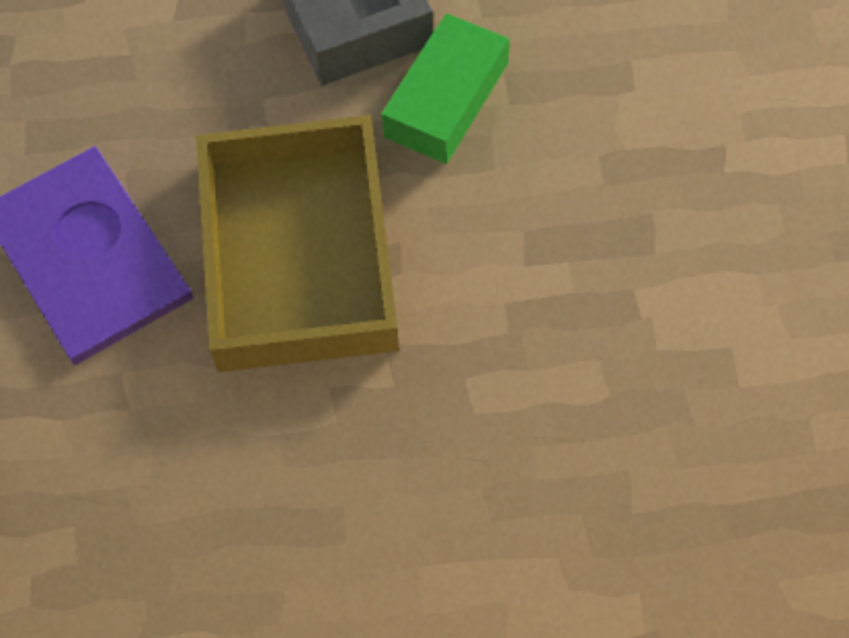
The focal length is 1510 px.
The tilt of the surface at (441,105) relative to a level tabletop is 0 deg.
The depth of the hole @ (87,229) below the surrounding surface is 0.4 centimeters.
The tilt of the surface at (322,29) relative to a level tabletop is 0 deg.
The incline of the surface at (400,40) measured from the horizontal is 90 deg.
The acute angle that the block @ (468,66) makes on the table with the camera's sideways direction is 62 deg.
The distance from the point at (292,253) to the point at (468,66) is 16.0 centimeters.
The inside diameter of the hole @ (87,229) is 4.0 centimeters.
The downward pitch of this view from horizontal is 63 deg.
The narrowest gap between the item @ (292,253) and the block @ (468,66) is 0.7 centimeters.
